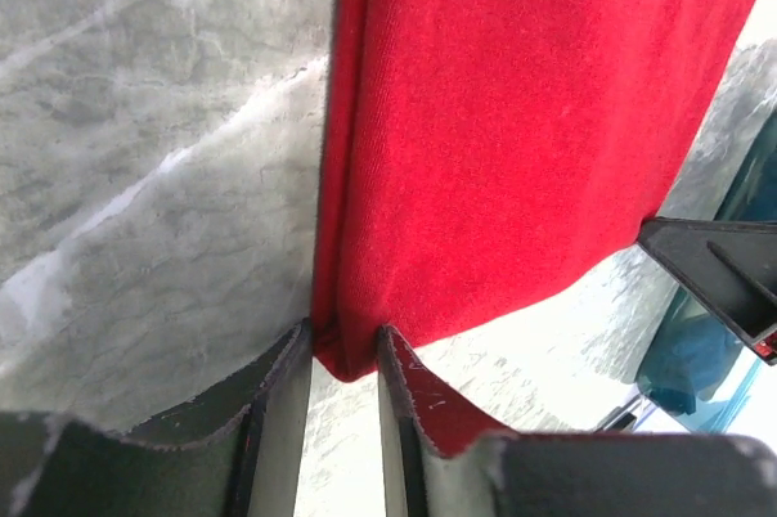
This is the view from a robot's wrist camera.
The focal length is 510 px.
Q: Relative to the gripper, how far over to the left or right is the red cloth near <517, 107>?
[A] 0.05 m to the left
[B] 0.05 m to the right
A: B
Q: Depth to the red cloth near <517, 107>, please.
[A] 0.08 m
[B] 0.16 m
A: B
